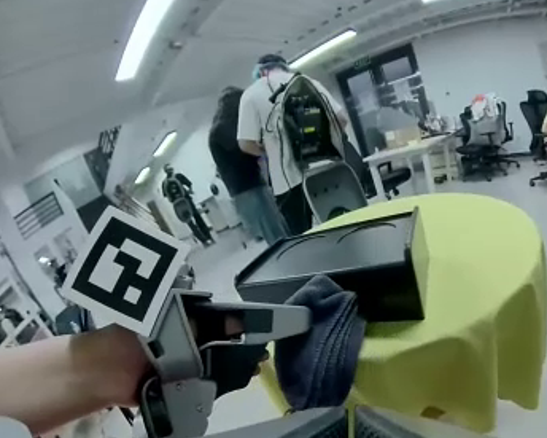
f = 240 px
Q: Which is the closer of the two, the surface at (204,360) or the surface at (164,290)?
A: The surface at (164,290).
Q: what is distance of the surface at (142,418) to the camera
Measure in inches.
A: Approx. 5.6 inches.
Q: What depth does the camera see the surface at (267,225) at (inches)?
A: Approx. 68.4 inches.
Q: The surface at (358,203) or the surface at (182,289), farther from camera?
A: The surface at (358,203).
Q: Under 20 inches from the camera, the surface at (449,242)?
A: Yes.
